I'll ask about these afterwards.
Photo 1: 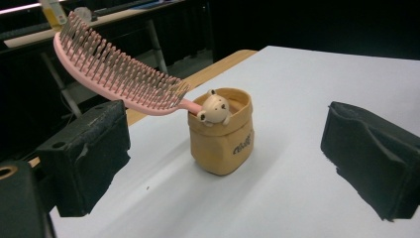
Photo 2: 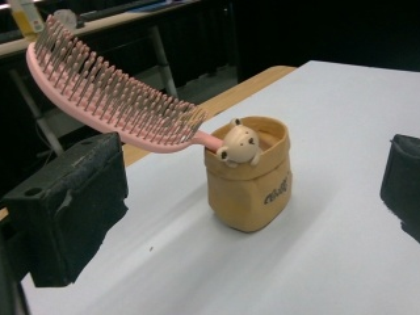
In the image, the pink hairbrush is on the left.
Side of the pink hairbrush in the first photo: left.
